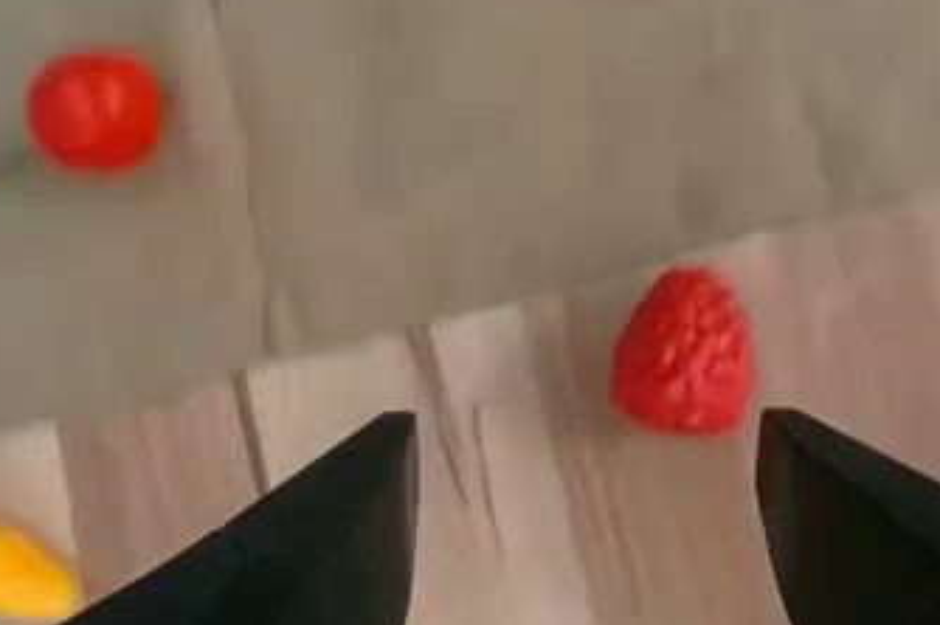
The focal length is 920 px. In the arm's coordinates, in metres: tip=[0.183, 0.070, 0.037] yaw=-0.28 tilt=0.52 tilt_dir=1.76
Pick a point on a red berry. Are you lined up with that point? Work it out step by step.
Red berry: at (685, 375)
Going straight down, the gripper lands at: (638, 431)
Gap right in the picture ~ 0.008 m
Gap up in the picture ~ 0.009 m
Picture right, in the arm's axes = (cos(yaw), sin(yaw)) = (cos(-0.28), sin(-0.28)) = (0.961, -0.276)
Picture up, in the arm's axes = (-sin(yaw), cos(yaw)) = (0.276, 0.961)
Move = gap right * picture right + gap up * picture up = 0.008 * (0.961, -0.276) + 0.009 * (0.276, 0.961) = (0.010, 0.006) m
New position = tip + move = (0.183, 0.070) + (0.010, 0.006) = (0.193, 0.076) m
Length of the move = sqrt(0.010**2 + 0.006**2) = 0.012 m
Lined up (within 0.02 m)? 0.012 < 0.02, so yes
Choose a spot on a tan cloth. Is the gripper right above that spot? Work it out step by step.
Tan cloth: at (637, 18)
Going straight down, the gripper lands at: (638, 431)
Gap right in the picture ~ -0.001 m
Gap up in the picture ~ 0.075 m
Picture right, in the arm's axes = (cos(yaw), sin(yaw)) = (cos(-0.28), sin(-0.28)) = (0.961, -0.276)
Picture up, in the arm's axes = (-sin(yaw), cos(yaw)) = (0.276, 0.961)
Move = gap right * picture right + gap up * picture up = -0.001 * (0.961, -0.276) + 0.075 * (0.276, 0.961) = (0.020, 0.072) m
New position = tip + move = (0.183, 0.070) + (0.020, 0.072) = (0.203, 0.142) m
Length of the move = sqrt(0.020**2 + 0.072**2) = 0.075 m
Lined up (within 0.02 m)? 0.075 >= 0.02, so no
